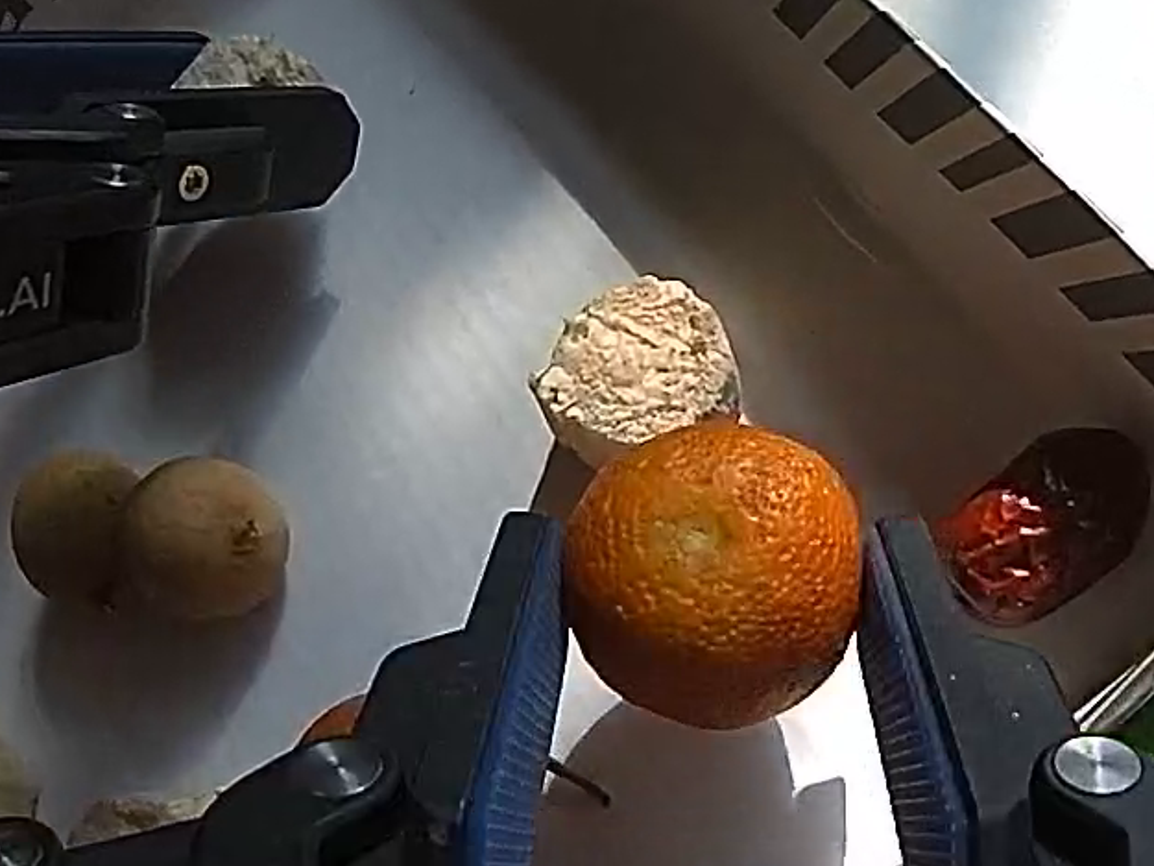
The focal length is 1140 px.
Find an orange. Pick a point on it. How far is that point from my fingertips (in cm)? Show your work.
Where the fingertips would meet: at (700, 578), depth ≈ 12.9 cm
Orange: at (706, 571), depth ≈ 10.9 cm
Forward = object depth - fingertip depth = 10.9 - 12.9 = -2.0 cm
Right of the fingertips ≈ 0.0 cm
Down from the fingertips ≈ -0.6 cm
Total distance = √(forward² + right² + down²) = √((-2.0)² + 0.0² + (-0.6)²) = 2.1 cm
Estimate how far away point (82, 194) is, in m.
0.10
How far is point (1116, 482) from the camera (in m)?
0.13
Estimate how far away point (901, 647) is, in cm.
9.6
